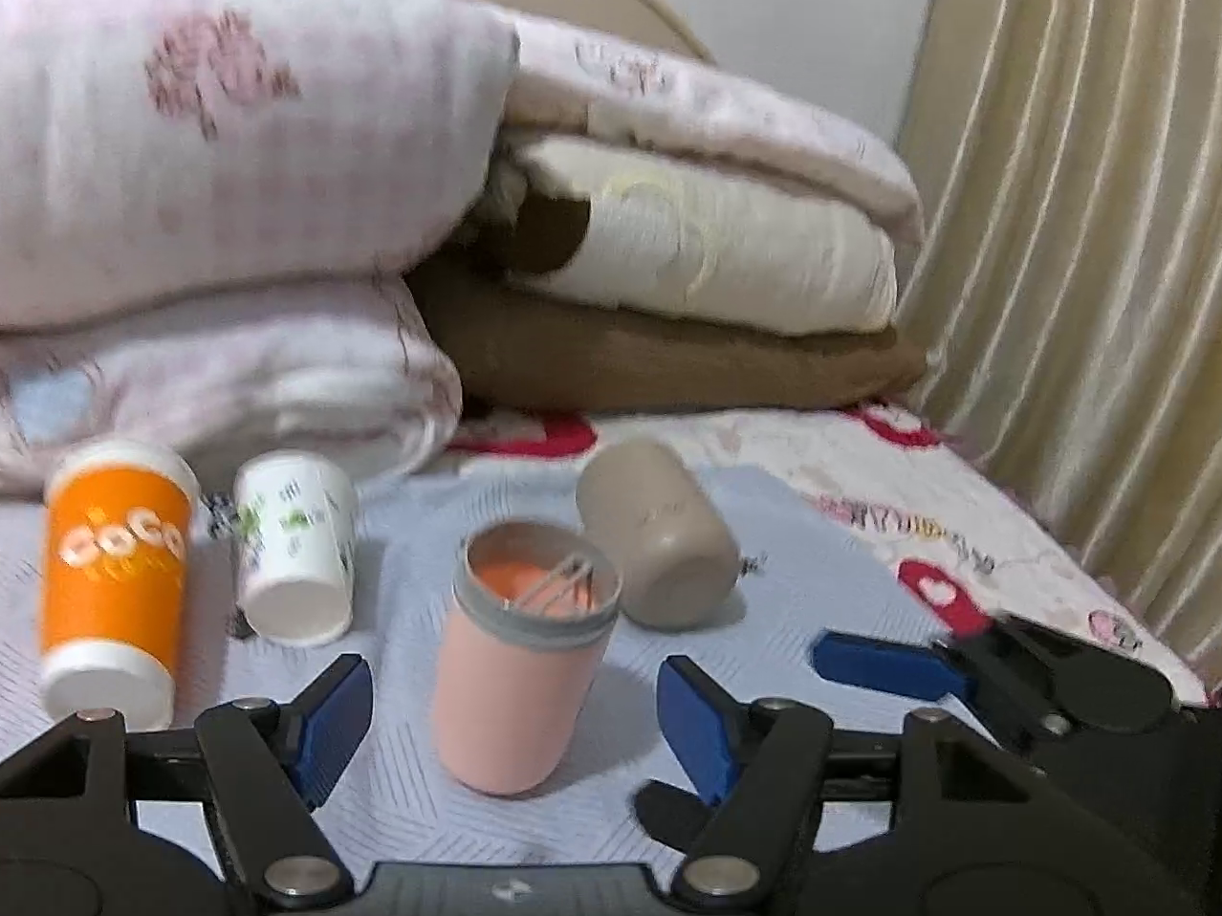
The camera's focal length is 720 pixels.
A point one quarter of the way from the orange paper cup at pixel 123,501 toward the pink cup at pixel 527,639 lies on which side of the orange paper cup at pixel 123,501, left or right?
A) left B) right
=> B
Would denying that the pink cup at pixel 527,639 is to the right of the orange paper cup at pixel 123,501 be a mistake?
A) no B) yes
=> B
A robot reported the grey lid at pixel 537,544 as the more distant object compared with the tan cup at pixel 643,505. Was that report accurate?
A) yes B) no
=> B
